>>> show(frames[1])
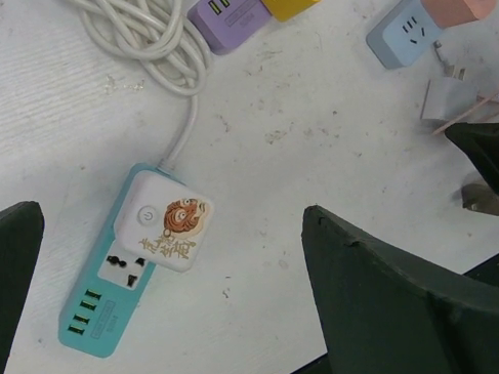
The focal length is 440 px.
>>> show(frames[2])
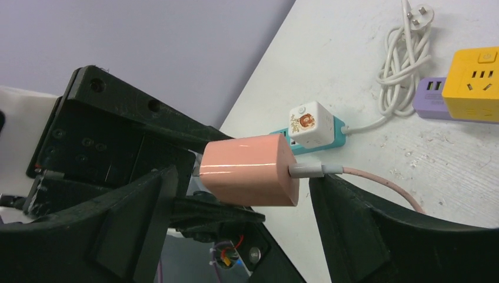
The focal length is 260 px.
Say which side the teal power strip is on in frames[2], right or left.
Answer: right
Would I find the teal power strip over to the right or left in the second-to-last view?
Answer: left
